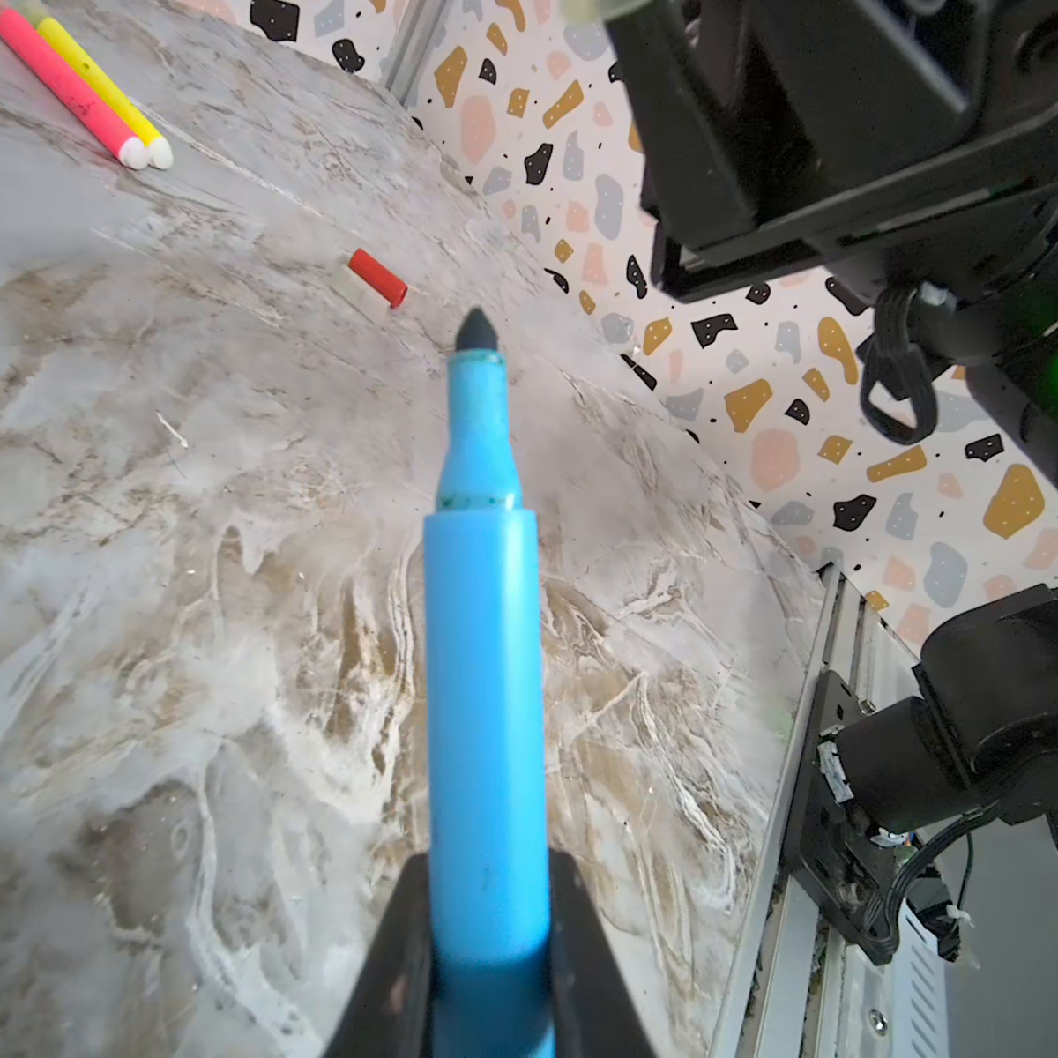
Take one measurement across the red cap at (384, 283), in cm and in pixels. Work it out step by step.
True size ≈ 4.2 cm
Edges: (354, 254), (403, 301)
Size in the image = √((403 - 354)² + (301 - 254)²) = 68 px
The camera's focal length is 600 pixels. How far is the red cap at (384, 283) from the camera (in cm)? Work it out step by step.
Depth = focal length · true size / size in the image = 600 · 4.2 / 68 = 37.1 cm
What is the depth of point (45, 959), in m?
0.138
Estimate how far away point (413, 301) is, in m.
0.425
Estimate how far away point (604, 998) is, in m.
0.059
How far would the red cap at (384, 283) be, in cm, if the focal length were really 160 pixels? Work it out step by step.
Depth = focal length · true size / size in the image = 160 · 4.2 / 68 = 9.9 cm
